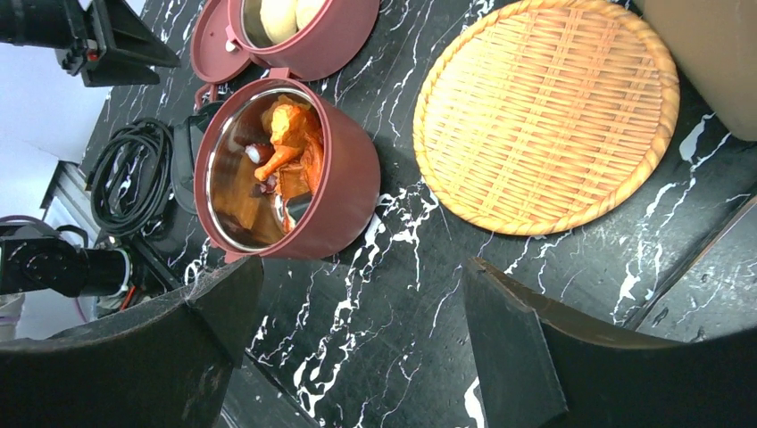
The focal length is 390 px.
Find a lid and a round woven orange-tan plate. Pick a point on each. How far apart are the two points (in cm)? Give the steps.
Lid: pixel (219, 58), depth ≈ 50.0 cm
Round woven orange-tan plate: pixel (547, 106), depth ≈ 28.5 cm
Difference across the image ≈ 35.5 cm
Depth difference = 50.0 - 28.5 = 21.5 cm
Total distance = √(difference across the image² + depth difference²) = √(35.5² + 21.5²) = 41.5 cm
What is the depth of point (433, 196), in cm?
32.9
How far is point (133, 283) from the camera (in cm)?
51.2
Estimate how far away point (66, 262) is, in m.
0.438
